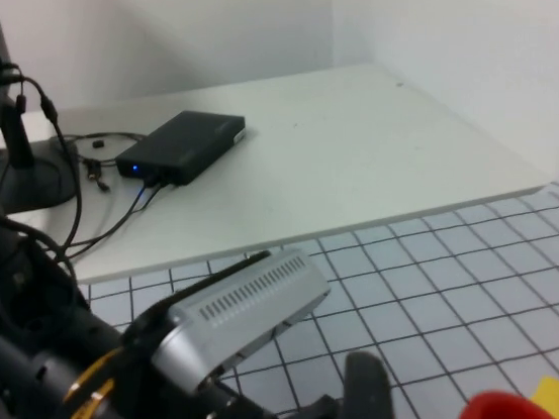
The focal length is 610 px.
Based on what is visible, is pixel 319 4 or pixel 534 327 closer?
pixel 534 327

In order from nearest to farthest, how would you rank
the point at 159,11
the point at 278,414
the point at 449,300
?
the point at 278,414 < the point at 449,300 < the point at 159,11

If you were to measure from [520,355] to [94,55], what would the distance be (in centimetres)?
100.0

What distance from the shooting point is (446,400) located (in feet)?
1.503

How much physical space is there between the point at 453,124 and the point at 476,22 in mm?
155

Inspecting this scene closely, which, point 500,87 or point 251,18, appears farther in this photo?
point 251,18

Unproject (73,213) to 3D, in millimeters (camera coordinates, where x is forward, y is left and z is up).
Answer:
(800, 270, -5)

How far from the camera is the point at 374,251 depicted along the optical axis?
25.34 inches

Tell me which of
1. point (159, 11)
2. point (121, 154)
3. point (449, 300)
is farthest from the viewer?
point (159, 11)

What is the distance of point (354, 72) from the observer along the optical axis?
1.231 meters

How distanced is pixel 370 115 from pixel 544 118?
317 mm

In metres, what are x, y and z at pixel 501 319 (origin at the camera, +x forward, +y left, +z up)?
(0.534, -0.193, -0.096)

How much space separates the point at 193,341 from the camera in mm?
197

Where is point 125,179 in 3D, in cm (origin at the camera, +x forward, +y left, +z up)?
(88.6, 22.3, 4.4)

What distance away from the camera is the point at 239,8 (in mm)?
1263

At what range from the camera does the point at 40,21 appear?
1151 millimetres

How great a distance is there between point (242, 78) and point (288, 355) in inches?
36.50

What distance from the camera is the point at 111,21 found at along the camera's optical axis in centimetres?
119.1

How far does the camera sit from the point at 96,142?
3.358 feet

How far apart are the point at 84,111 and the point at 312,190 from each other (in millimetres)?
586

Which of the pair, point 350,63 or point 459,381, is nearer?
point 459,381

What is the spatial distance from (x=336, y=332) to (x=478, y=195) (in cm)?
30.3

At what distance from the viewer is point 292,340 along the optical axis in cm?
52.4
